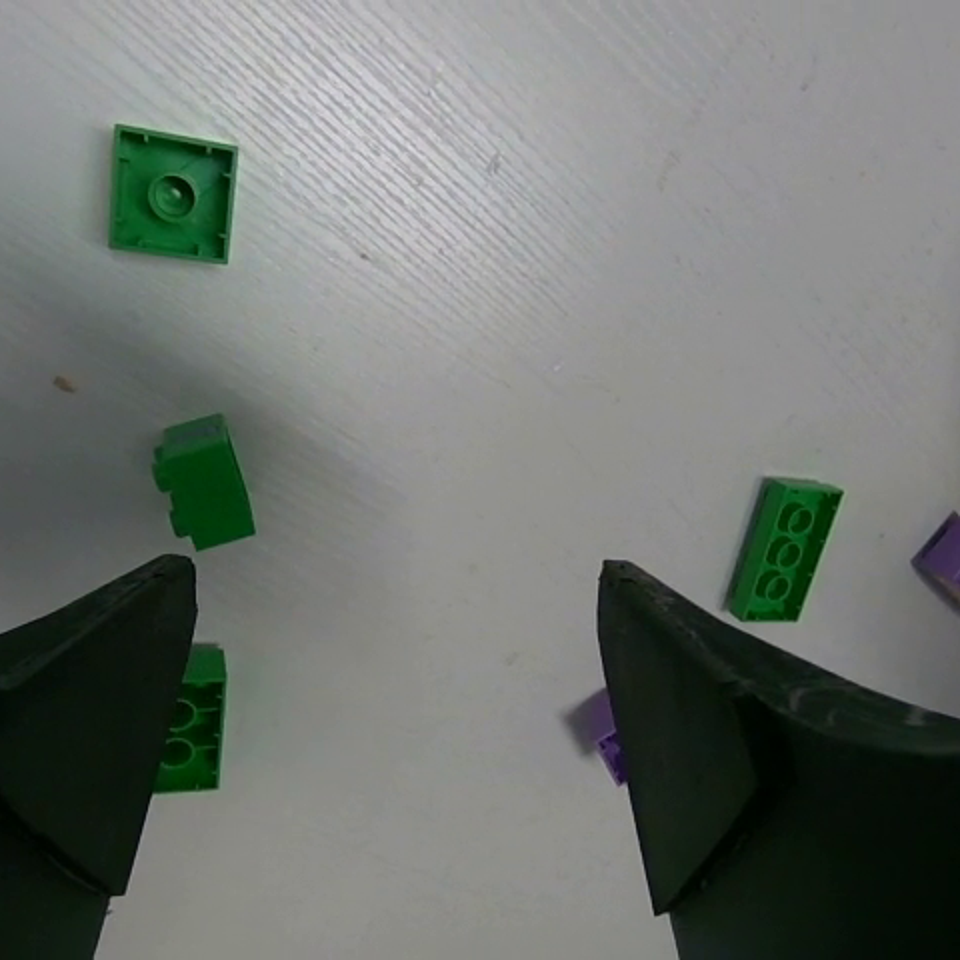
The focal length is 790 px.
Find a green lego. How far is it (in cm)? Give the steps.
Pixel: (171, 181)
Edges: (111, 189), (233, 200)
Size in the image = √((233 - 111)² + (200 - 189)²) = 122 px
True size ≈ 3.3 cm
Distance from the camera = focal length × true size / size in the image = 790 × 3.3 / 122 = 21.4 cm
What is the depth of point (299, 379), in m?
0.260
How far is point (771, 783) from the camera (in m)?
0.075
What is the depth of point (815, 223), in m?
0.295
